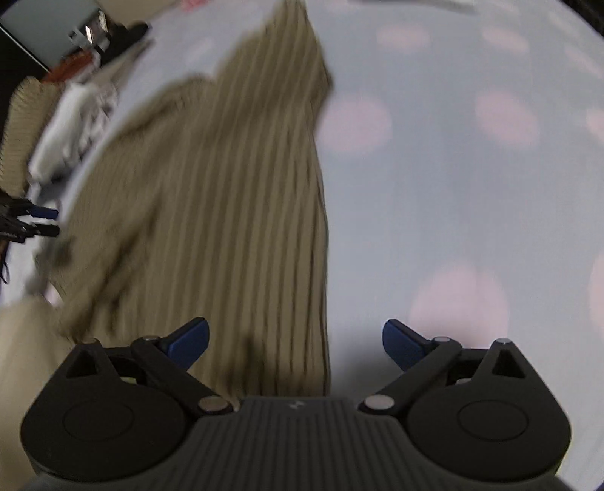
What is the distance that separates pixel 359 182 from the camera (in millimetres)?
210

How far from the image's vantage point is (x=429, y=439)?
0.139 feet

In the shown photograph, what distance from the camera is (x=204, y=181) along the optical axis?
21.9 cm

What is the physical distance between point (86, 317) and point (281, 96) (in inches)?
10.97

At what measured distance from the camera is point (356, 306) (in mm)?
181

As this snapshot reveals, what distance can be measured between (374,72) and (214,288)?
0.267m

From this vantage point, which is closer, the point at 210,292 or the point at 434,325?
the point at 434,325

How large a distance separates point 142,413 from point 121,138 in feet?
1.345

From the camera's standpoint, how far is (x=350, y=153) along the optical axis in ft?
0.724

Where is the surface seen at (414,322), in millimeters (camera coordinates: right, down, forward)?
(72, 42, 165)

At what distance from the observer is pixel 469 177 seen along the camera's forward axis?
0.181m

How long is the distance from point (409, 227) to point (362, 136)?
9.4 centimetres

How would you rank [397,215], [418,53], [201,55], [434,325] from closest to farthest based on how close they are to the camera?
[434,325]
[397,215]
[418,53]
[201,55]

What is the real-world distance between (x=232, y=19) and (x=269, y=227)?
585 mm

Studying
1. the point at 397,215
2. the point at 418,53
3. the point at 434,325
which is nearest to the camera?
the point at 434,325

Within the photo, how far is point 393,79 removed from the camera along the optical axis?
0.775ft

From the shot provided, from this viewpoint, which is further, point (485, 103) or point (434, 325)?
point (485, 103)

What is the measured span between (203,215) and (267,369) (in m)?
0.125

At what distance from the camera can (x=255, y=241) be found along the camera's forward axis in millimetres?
204

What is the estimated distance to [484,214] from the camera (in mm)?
168

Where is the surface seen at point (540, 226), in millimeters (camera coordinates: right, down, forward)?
(176, -22, 150)

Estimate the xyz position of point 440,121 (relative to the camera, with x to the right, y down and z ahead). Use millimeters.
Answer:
(123, -118, 204)

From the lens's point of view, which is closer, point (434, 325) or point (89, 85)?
point (434, 325)
